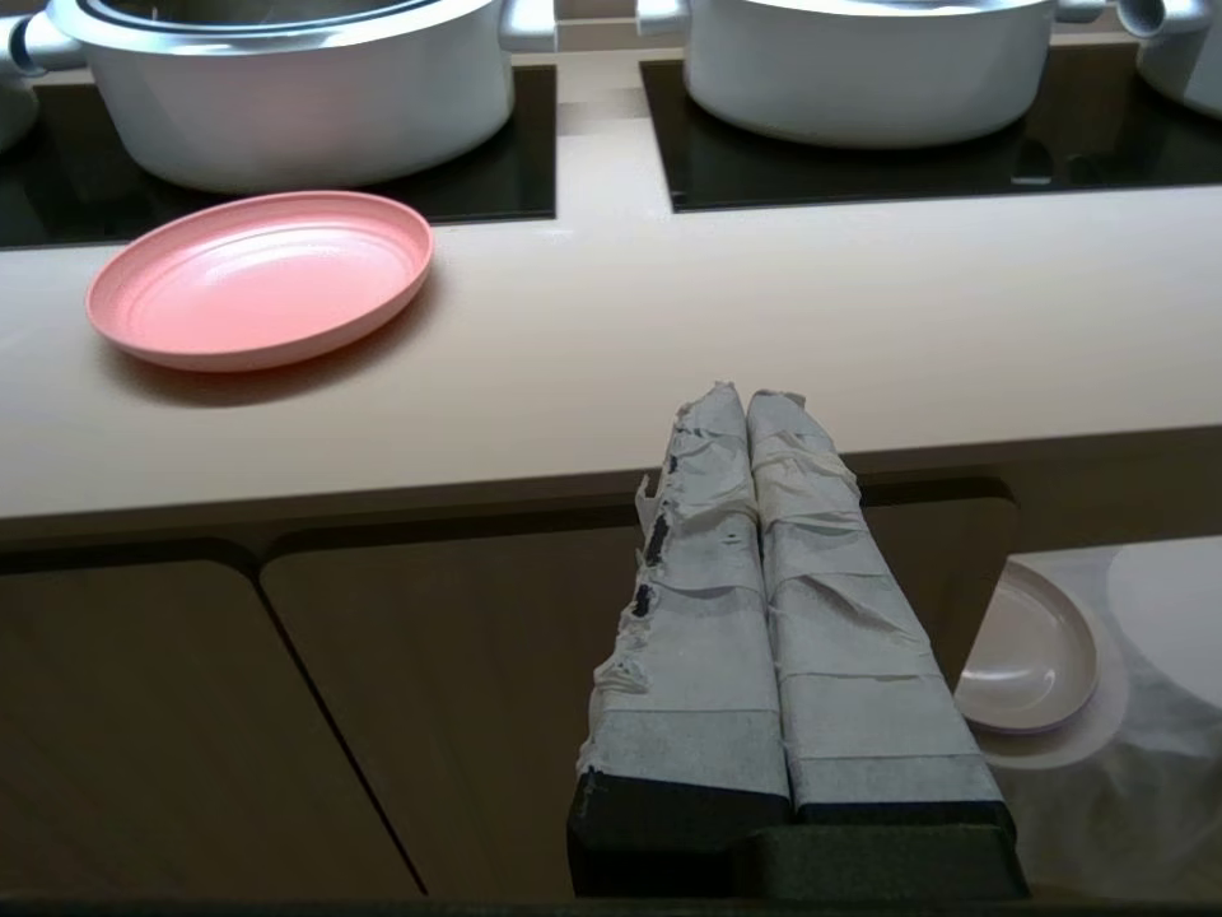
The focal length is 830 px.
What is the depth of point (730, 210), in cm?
59.9
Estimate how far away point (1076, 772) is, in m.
0.729
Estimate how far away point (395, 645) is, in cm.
46.2
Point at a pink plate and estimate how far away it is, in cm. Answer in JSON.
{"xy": [275, 275], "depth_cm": 52.3}
